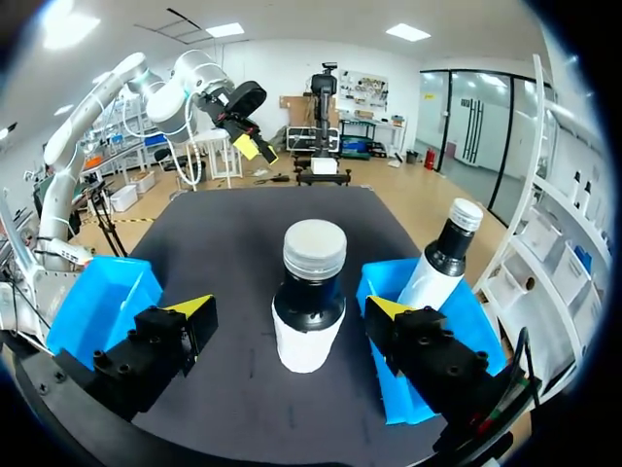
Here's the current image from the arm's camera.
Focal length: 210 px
Before I do anything, I need to know how wide the cap at (314,245) is. Use a full sentence.
The width of the cap at (314,245) is 3.7 cm.
Give the depth of the cap at (314,245) relative to the camera. Use a full sentence.
The camera sees the cap at (314,245) at a depth of 12.1 cm.
I want to know how far the bottle at (439,271) is from the cap at (314,245). Use a full sentence.
Going straight from the bottle at (439,271) to the cap at (314,245) covers 16.6 cm.
